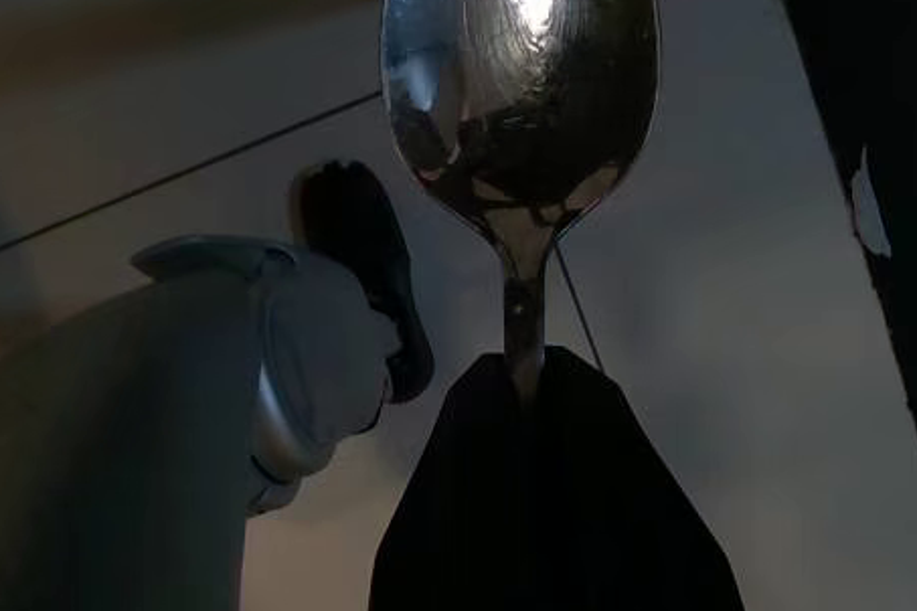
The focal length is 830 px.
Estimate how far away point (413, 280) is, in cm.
64.3
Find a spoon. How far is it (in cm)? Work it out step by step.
Location: (523, 9)
Endpoints: (389, 107), (650, 107)
Apparent span = 650 - 389 = 261 px
Real span ~ 3.6 cm
Depth = focal length * real span / apparent span = 830 * 3.6 / 261 = 11.4 cm
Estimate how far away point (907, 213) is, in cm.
61.0
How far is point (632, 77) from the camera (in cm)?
11.0
